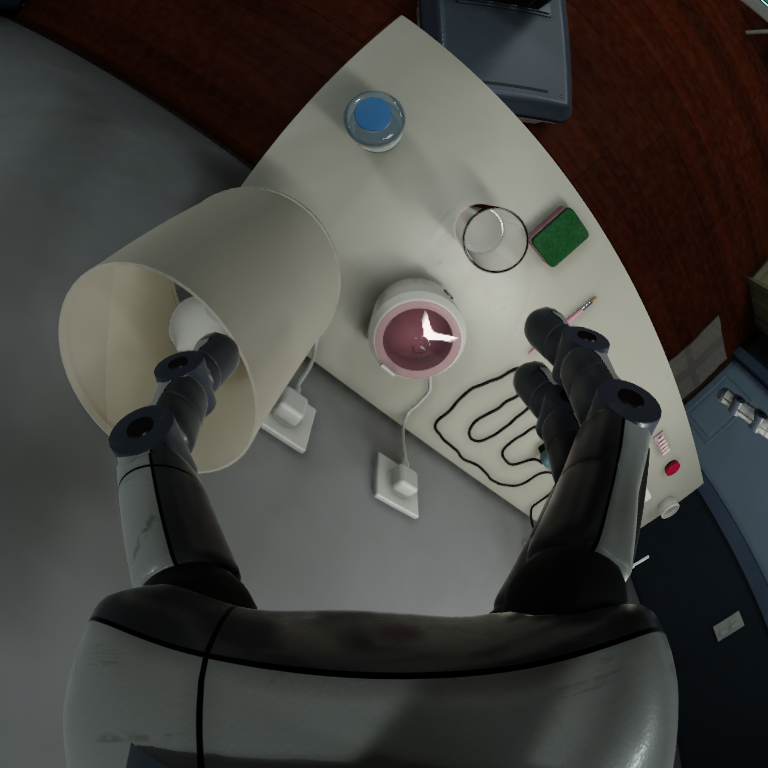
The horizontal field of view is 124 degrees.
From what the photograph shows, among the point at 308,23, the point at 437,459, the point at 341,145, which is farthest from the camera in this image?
the point at 308,23

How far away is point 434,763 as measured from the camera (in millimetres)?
16

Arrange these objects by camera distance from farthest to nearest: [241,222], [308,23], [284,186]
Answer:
[308,23], [284,186], [241,222]

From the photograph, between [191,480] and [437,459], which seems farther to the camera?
[437,459]

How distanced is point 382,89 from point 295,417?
0.432 m

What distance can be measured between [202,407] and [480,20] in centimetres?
120.1

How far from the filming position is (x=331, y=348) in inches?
21.84

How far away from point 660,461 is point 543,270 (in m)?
0.660

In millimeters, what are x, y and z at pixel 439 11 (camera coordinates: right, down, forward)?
(157, -1054, 590)

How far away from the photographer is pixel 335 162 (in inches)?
15.60

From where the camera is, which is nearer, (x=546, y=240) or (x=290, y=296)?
(x=290, y=296)

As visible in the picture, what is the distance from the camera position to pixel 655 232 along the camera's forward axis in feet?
3.736

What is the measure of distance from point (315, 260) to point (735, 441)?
89.24 inches

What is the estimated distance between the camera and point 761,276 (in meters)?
1.080

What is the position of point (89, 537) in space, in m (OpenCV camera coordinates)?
(-0.223, 0.116, 0.184)

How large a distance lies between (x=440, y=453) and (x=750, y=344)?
7.506 feet

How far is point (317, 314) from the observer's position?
0.287m

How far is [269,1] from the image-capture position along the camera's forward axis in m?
0.685

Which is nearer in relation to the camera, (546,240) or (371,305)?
(546,240)

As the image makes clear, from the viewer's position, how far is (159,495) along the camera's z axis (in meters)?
0.058

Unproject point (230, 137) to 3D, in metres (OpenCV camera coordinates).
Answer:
(-0.572, -0.918, 1.007)

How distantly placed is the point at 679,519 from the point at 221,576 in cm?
213.5

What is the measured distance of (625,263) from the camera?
123.8 cm
